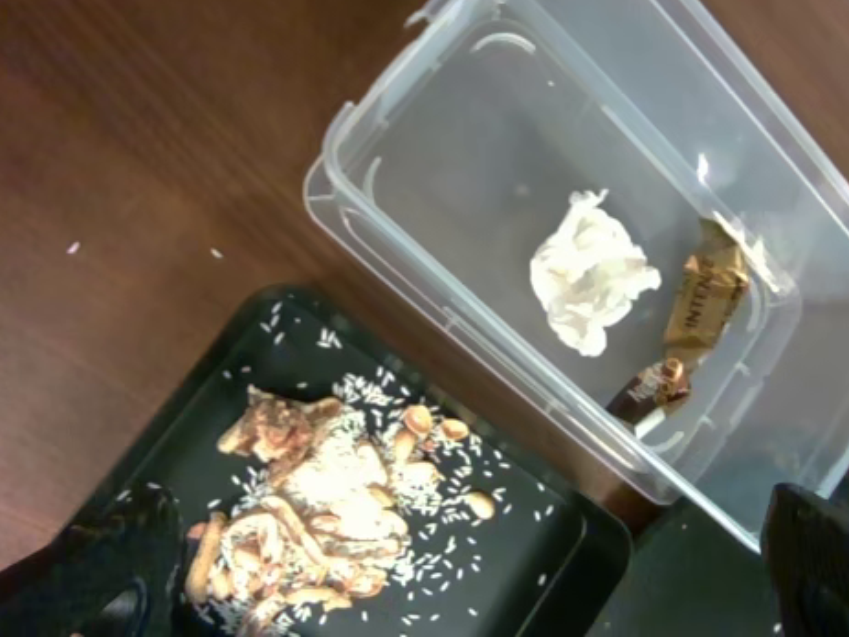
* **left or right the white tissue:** Right.
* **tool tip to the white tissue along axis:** 0.25 m.
